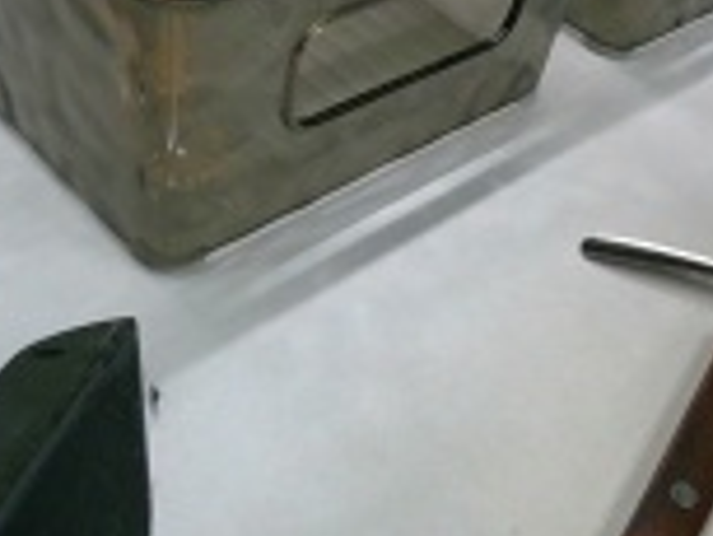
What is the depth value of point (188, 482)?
Approximately 21.0 centimeters.
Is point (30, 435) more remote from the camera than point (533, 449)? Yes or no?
No.
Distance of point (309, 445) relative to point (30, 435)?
Approximately 14.6 centimeters.
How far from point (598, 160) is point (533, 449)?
Approximately 11.4 centimeters.
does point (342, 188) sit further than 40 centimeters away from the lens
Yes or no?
No.
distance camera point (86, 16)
Approximately 21.4 centimeters.
